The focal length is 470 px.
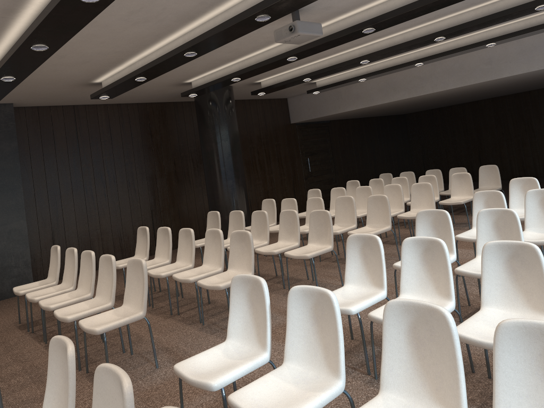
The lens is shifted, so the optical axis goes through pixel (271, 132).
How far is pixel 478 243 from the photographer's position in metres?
4.26

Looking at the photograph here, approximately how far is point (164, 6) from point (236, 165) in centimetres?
505

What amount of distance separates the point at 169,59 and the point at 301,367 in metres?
3.79

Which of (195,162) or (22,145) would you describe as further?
(195,162)

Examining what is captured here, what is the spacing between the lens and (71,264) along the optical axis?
18.5 ft

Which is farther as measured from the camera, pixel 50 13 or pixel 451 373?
pixel 50 13

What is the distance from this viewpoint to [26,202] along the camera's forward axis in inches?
320

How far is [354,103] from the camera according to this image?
428 inches

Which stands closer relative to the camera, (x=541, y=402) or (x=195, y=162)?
(x=541, y=402)

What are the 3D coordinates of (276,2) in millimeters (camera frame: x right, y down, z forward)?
(38, -1092, 3937)

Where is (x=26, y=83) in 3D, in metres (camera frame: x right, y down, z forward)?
(-3.45, -0.69, 6.54)

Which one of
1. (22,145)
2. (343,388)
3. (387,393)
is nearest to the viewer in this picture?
(387,393)

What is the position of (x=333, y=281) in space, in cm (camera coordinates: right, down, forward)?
(77, 186, 578)

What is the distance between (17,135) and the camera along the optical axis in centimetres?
819

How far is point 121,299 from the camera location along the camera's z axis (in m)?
6.39

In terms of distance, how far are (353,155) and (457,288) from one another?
33.0ft

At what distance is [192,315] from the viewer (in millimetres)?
5255

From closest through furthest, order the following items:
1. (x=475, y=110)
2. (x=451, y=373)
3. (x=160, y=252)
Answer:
1. (x=451, y=373)
2. (x=160, y=252)
3. (x=475, y=110)

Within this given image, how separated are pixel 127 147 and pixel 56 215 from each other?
185 cm

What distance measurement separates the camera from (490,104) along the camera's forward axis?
547 inches

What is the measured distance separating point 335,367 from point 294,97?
401 inches

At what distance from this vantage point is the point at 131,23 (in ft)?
15.2

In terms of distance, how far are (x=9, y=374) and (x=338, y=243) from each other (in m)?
5.22
